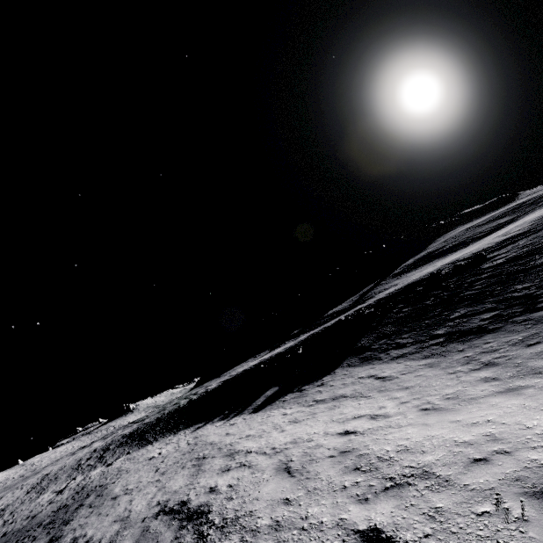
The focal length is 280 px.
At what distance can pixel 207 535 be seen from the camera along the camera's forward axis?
19.3 ft

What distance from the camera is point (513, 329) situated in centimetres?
981

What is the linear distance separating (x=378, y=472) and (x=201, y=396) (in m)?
24.4

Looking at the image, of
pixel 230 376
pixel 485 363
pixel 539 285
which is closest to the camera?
pixel 485 363

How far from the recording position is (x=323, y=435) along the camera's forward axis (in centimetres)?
844

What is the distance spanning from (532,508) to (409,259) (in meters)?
58.2

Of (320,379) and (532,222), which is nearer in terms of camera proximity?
(320,379)

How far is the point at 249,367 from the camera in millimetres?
27313

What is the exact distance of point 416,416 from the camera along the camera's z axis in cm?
712

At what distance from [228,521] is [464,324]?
11.8m

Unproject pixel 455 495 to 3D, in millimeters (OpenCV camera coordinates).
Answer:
(2602, 3176, 3972)

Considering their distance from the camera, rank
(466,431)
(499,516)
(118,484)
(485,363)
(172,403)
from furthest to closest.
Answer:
1. (172,403)
2. (118,484)
3. (485,363)
4. (466,431)
5. (499,516)

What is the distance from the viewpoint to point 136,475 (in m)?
14.1

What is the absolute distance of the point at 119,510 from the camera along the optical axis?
10198 mm

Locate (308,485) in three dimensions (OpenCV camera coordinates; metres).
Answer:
(0.80, 4.58, 6.03)

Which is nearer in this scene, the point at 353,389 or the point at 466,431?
the point at 466,431

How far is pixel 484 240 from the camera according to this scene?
30.9 meters

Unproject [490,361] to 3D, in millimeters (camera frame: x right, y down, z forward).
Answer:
(6680, 2752, 8532)

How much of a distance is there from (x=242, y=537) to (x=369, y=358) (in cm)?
1134

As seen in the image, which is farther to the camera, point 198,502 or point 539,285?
point 539,285

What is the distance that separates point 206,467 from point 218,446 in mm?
2219

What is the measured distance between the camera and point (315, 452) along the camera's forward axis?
7.49 m

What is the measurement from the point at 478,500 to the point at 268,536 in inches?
136
